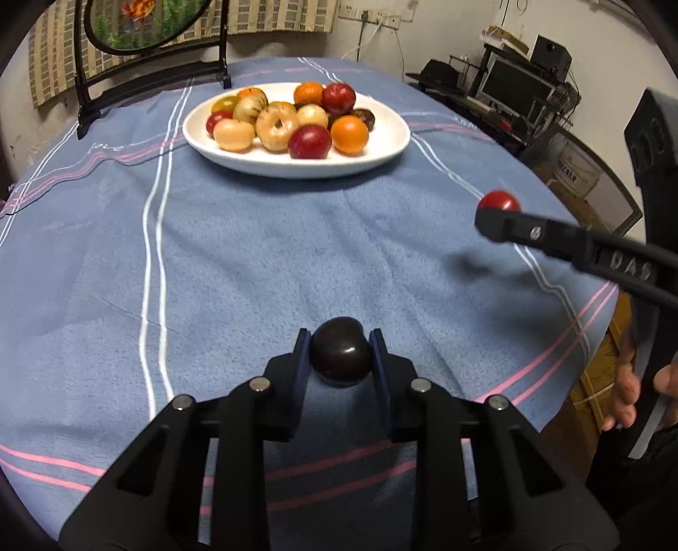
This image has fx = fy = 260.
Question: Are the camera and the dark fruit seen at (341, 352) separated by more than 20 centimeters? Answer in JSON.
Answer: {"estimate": false}

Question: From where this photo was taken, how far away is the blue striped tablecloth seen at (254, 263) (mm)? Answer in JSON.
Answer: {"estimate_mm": 160}

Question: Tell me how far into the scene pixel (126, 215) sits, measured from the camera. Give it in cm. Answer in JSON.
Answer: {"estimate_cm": 16.3}

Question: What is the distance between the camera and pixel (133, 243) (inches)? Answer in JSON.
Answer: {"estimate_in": 6.0}

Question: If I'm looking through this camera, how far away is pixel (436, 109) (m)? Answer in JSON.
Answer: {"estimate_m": 0.414}

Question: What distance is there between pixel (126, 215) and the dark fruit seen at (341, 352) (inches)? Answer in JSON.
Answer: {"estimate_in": 8.1}

